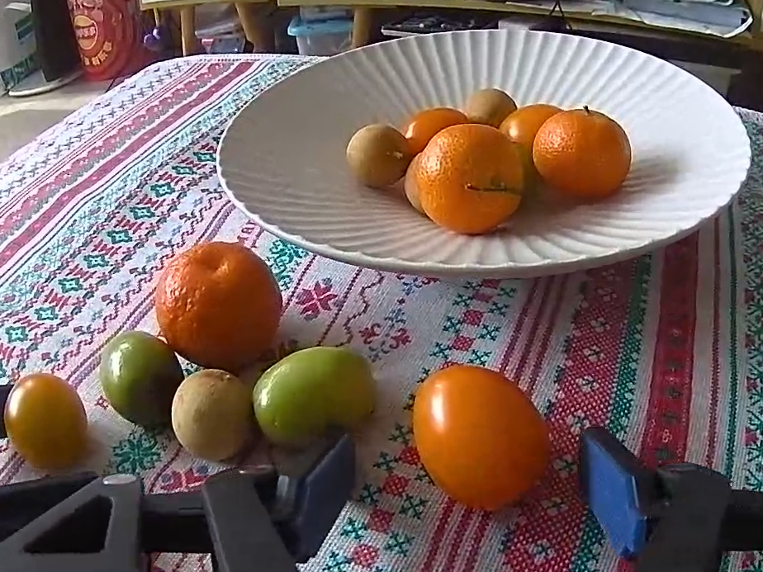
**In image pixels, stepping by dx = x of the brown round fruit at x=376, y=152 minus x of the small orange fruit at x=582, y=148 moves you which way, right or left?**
left

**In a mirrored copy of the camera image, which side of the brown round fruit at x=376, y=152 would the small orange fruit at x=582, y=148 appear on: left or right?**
left

